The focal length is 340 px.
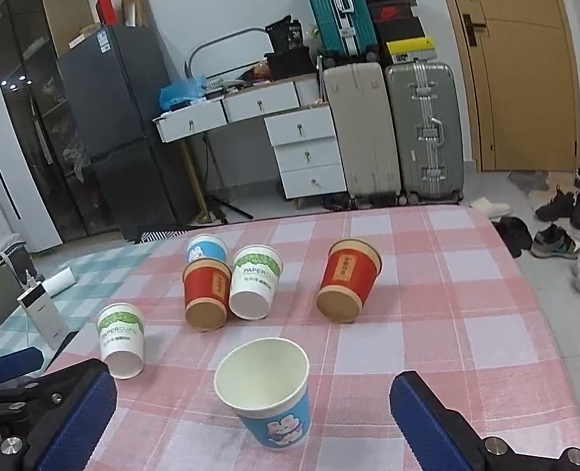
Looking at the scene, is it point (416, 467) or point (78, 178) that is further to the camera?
point (78, 178)

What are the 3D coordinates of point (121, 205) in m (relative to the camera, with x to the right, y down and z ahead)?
(-1.150, -0.241, 2.105)

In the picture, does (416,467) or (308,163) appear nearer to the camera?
(416,467)

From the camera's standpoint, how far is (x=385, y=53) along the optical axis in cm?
154.4

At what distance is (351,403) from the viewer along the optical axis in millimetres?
283

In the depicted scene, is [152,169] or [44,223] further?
[44,223]

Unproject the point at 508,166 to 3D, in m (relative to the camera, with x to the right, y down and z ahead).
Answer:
(1.564, -0.542, 1.992)

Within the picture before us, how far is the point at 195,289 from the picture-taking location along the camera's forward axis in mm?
426

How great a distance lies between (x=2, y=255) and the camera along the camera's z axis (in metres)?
1.209

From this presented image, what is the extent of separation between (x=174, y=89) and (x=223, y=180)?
78.5 centimetres

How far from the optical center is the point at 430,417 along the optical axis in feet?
0.262

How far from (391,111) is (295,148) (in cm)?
55.8

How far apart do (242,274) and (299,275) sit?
10.6 cm

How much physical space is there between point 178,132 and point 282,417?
1854 mm

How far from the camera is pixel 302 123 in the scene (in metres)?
1.700

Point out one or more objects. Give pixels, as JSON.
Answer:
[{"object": "blue paper cup", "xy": [271, 399]}]

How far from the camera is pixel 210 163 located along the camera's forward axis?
234.2 cm

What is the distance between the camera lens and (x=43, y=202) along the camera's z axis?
7.667ft
